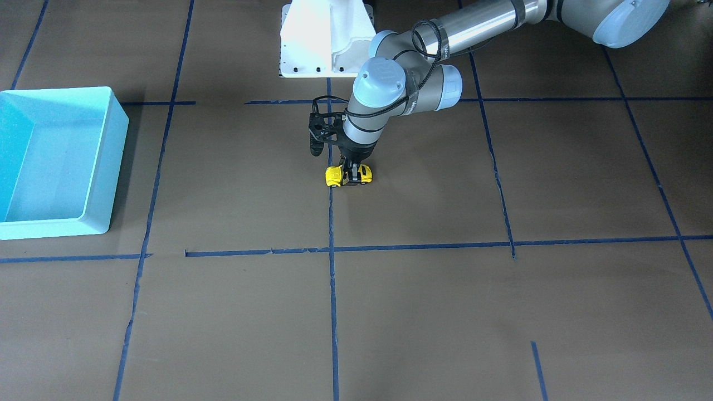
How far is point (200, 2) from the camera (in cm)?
112.0
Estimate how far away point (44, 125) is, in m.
0.925
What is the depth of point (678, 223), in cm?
89.4
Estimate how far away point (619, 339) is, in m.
0.783
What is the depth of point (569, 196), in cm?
91.7
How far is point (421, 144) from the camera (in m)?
0.958
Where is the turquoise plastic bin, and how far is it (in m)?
(63, 151), 0.896 m
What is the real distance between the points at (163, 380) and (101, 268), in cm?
26.8
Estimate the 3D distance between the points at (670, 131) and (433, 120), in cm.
63.2
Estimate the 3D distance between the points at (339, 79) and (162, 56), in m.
0.477
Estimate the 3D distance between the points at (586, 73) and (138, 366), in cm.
129.4
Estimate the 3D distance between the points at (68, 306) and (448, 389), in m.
0.761
